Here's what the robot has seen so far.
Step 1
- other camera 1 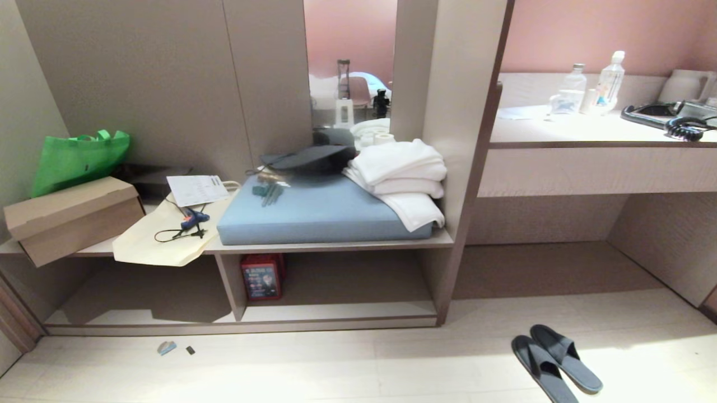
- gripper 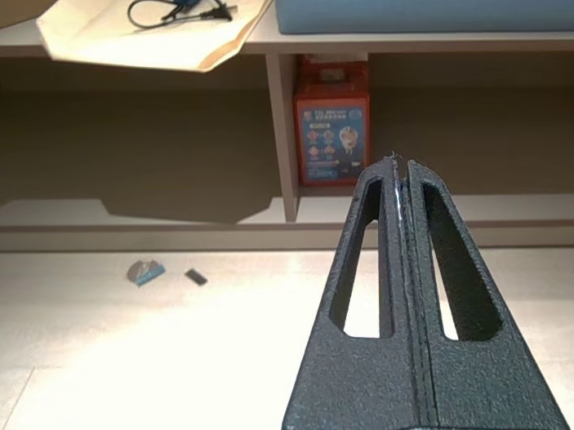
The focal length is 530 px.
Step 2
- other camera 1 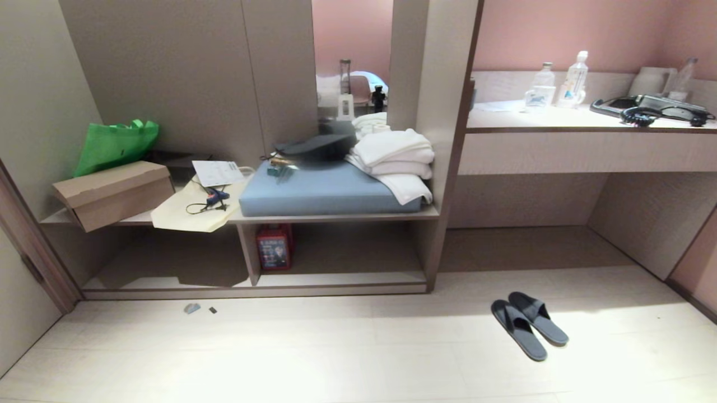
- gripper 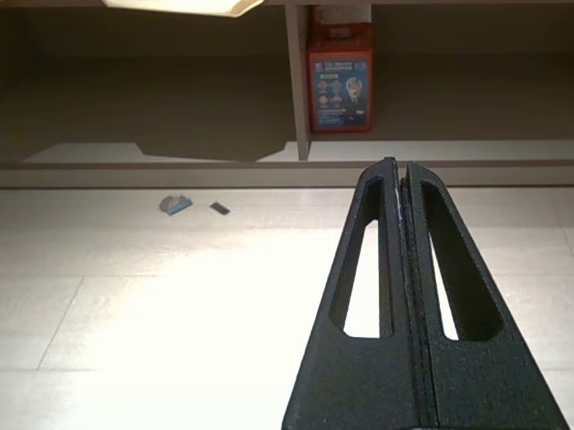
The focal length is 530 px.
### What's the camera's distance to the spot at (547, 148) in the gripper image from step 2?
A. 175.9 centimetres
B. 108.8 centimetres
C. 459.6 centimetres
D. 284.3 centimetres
B

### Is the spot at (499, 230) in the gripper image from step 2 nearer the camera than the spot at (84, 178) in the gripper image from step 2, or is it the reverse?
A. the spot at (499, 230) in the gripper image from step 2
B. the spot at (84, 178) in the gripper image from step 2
A

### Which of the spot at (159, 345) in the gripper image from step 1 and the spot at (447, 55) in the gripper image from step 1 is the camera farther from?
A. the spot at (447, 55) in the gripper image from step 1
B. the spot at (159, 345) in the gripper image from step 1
A

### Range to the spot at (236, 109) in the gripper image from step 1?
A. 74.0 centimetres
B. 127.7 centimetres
B

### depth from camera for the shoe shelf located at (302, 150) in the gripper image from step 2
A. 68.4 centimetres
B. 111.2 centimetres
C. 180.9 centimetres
B

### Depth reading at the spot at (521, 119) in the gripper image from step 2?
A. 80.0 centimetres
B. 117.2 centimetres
B

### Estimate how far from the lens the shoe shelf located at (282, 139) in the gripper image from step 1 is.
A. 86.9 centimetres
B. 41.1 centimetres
A

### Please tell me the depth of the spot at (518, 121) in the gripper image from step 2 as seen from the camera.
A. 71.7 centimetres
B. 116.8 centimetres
B

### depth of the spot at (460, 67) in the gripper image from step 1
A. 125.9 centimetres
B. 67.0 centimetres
A

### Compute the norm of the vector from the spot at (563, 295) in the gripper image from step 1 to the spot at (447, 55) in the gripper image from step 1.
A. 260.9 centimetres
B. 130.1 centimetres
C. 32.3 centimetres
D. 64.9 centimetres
D

